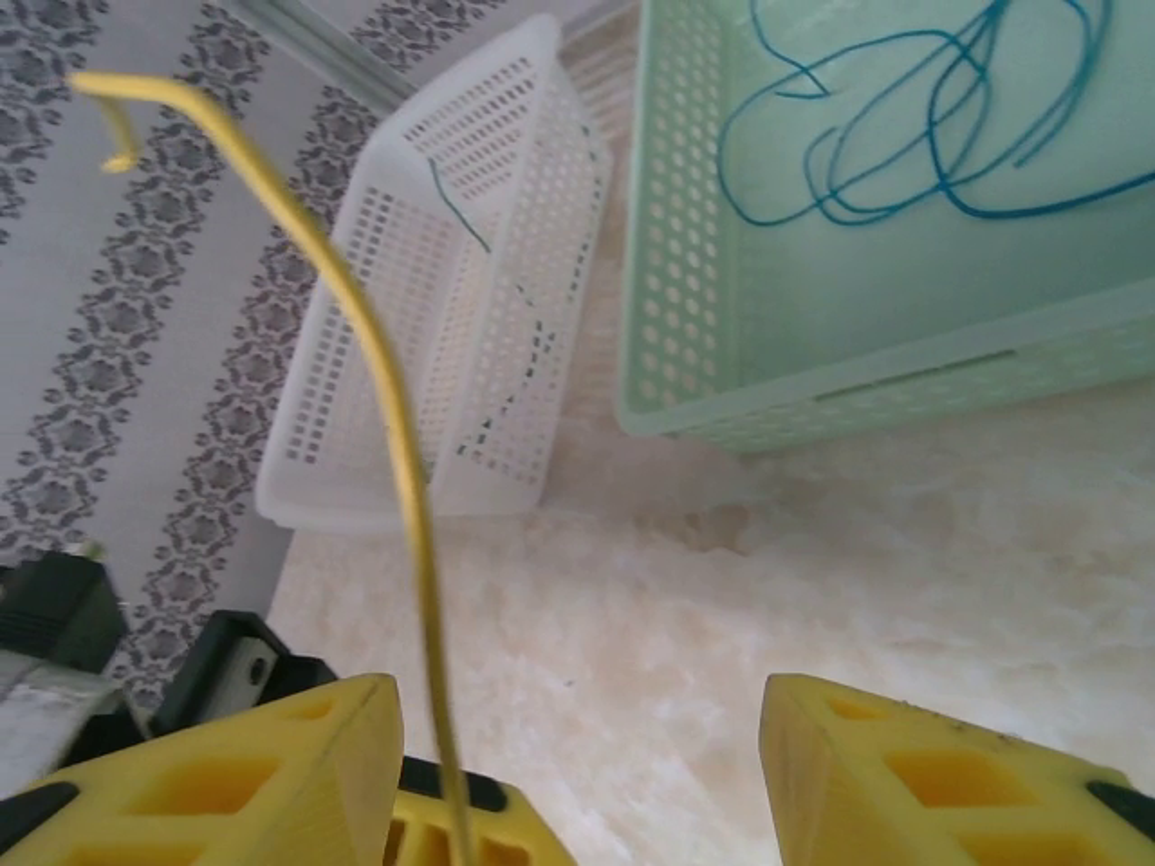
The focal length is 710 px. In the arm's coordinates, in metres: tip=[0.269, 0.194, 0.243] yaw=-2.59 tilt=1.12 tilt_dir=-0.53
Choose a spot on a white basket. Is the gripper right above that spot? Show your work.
White basket: at (479, 323)
Where the gripper would land: (1053, 758)
Offset right in the image: about -0.190 m
Offset up in the image: about 0.223 m
Image right, in the arm's axes = (cos(yaw), sin(yaw)) = (cos(-2.59), sin(-2.59)) = (-0.852, -0.524)
Image up, in the arm's axes = (-sin(yaw), cos(yaw)) = (0.524, -0.852)
Move = offset right * image right + offset up * image up = -0.190 * (-0.852, -0.524) + 0.223 * (0.524, -0.852) = (0.279, -0.090) m
New position = tip + move = (0.269, 0.194) + (0.279, -0.090) = (0.548, 0.104) m
Length of the move = sqrt(0.279^2 + (-0.090)^2) = 0.293 m
Lined up (within 0.02 m)? 0.293 >= 0.02, so no
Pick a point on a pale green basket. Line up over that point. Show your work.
Pale green basket: at (813, 329)
Where the gripper would land: (1053, 758)
Offset right in the image: about -0.052 m
Offset up in the image: about 0.202 m
Image right, in the arm's axes = (cos(yaw), sin(yaw)) = (cos(-2.59), sin(-2.59)) = (-0.852, -0.524)
Image up, in the arm's axes = (-sin(yaw), cos(yaw)) = (0.524, -0.852)
Move = offset right * image right + offset up * image up = -0.052 * (-0.852, -0.524) + 0.202 * (0.524, -0.852) = (0.150, -0.145) m
New position = tip + move = (0.269, 0.194) + (0.150, -0.145) = (0.419, 0.049) m
Length of the move = sqrt(0.150^2 + (-0.145)^2) = 0.209 m
Already lined up (within 0.02 m)? 0.209 >= 0.02, so no
